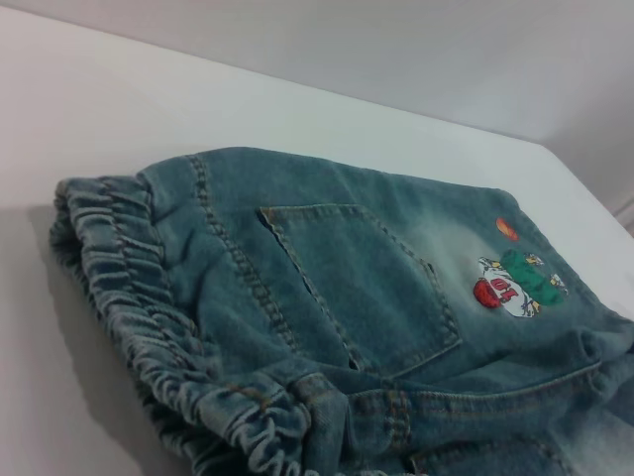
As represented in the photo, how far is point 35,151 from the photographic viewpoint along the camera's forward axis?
0.956 ft

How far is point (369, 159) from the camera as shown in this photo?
50.8cm

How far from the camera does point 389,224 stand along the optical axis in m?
0.423

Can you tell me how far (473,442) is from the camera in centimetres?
31.8

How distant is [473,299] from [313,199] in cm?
13.9

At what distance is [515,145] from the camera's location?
31.64 inches

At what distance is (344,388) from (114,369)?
95 mm

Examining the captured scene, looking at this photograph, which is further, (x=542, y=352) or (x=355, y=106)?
(x=355, y=106)

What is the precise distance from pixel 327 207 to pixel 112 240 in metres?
0.162

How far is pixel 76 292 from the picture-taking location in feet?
0.823

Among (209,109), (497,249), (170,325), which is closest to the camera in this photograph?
(170,325)

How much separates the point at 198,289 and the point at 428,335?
0.157m

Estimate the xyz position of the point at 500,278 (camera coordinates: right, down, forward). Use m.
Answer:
(0.150, 0.030, 0.479)

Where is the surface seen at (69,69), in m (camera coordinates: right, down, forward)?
(-0.139, -0.099, 0.352)

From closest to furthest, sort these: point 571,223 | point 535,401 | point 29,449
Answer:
point 29,449
point 535,401
point 571,223

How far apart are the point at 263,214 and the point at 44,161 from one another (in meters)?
0.112

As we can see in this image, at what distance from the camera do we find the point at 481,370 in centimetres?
32.1

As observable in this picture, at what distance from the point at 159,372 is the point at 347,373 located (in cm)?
8.4

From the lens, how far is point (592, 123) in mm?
898

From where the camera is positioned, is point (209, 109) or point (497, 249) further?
point (497, 249)

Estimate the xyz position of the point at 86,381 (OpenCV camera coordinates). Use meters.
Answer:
(-0.083, 0.052, 0.226)

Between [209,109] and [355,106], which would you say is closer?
[209,109]

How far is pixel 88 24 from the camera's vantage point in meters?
0.391
